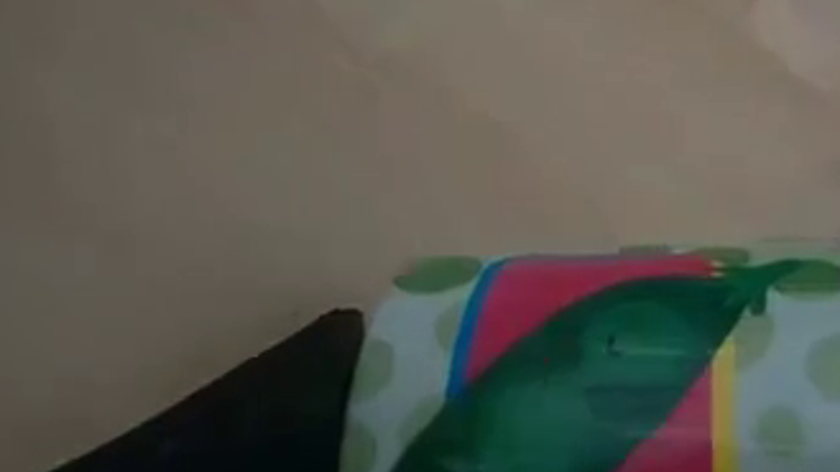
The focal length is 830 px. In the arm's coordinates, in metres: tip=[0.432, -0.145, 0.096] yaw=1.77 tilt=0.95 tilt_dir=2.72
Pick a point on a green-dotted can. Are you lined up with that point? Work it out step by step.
Green-dotted can: pixel (619, 460)
Spot straight below the gripper: (585, 356)
Gap right in the picture ~ -0.019 m, ignoring height (the point only appears right of the landing spot because of the viewpoint)
Gap up in the picture ~ -0.015 m
Picture right, in the arm's axes = (cos(yaw), sin(yaw)) = (cos(1.77), sin(1.77)) = (-0.198, 0.980)
Picture up, in the arm's axes = (-sin(yaw), cos(yaw)) = (-0.980, -0.198)
Move = gap right * picture right + gap up * picture up = -0.019 * (-0.198, 0.980) + (-0.015) * (-0.980, -0.198) = (0.018, -0.016) m
New position = tip + move = (0.432, -0.145) + (0.018, -0.016) = (0.450, -0.161) m
Length of the move = sqrt(0.018**2 + (-0.016)**2) = 0.024 m
Lined up (within 0.02 m)? 0.024 >= 0.02, so no
